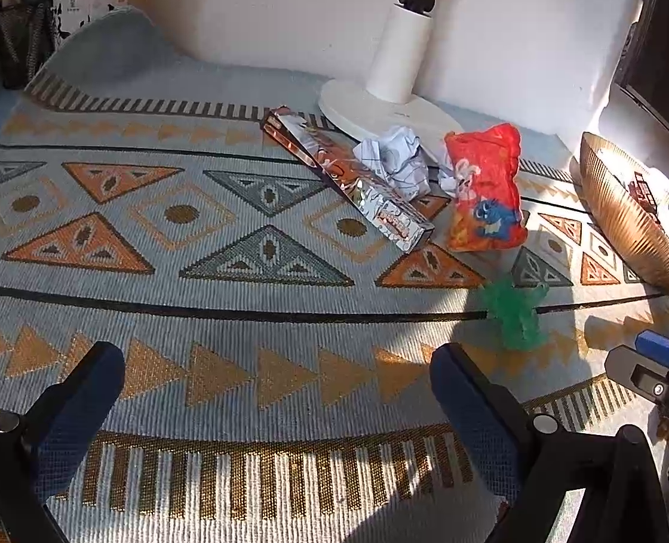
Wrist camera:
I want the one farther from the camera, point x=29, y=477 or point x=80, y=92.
point x=80, y=92
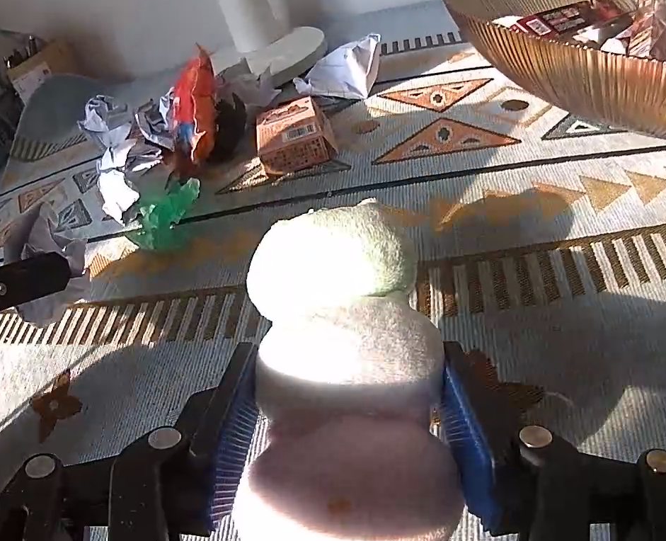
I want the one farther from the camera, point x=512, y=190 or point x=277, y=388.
point x=512, y=190
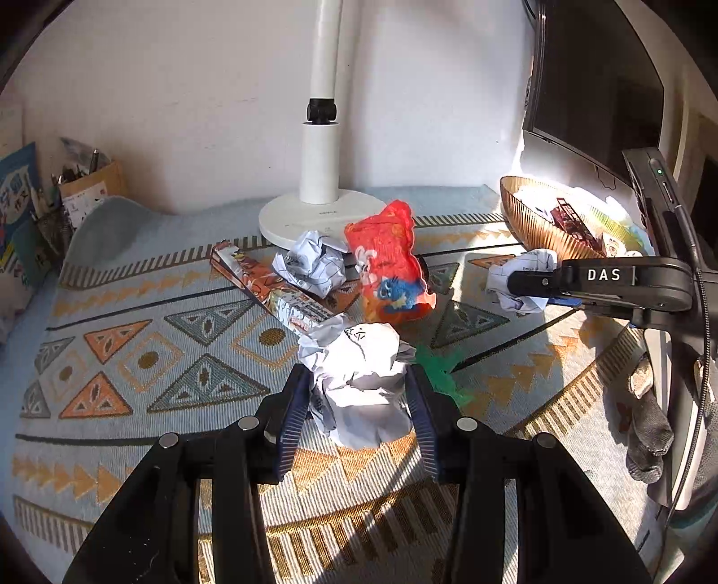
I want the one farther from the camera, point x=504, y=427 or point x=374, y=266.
point x=374, y=266
